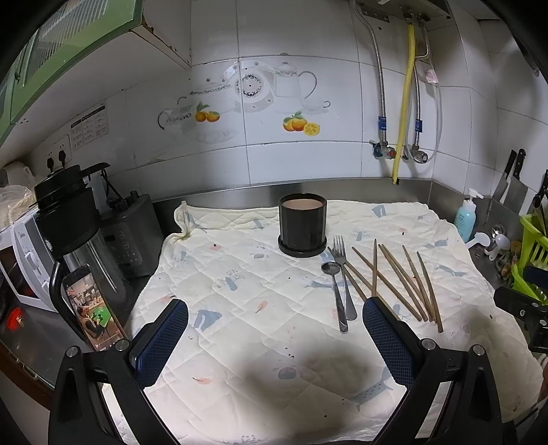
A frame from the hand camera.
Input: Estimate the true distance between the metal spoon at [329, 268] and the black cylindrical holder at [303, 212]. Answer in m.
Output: 0.125m
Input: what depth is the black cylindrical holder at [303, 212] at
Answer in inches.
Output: 16.0in
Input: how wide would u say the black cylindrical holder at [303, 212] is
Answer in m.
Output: 0.097m
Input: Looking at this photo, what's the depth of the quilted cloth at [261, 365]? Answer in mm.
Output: 250mm
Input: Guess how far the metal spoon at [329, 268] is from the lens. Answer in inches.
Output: 16.5in
